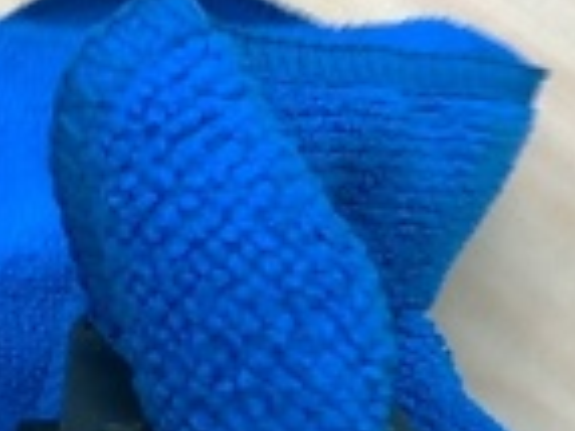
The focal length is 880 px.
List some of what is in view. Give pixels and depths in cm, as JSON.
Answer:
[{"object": "blue cloth", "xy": [239, 296], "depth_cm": 8.0}]

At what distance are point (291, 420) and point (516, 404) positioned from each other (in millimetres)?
97

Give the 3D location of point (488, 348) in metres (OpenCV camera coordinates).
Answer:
(0.037, 0.025, 0.171)

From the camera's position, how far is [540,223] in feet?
0.63

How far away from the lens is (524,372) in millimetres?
168

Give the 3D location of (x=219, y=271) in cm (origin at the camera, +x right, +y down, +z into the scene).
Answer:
(-0.6, 0.5, 8.1)

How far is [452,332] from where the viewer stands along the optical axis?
172 mm

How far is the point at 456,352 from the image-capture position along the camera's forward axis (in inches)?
6.65

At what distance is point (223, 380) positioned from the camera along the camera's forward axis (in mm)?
79

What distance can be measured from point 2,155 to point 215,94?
9.4cm

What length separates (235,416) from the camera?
7.8 cm

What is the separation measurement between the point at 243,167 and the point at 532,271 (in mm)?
114

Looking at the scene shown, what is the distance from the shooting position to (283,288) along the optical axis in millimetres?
80

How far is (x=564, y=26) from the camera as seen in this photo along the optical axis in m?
0.23
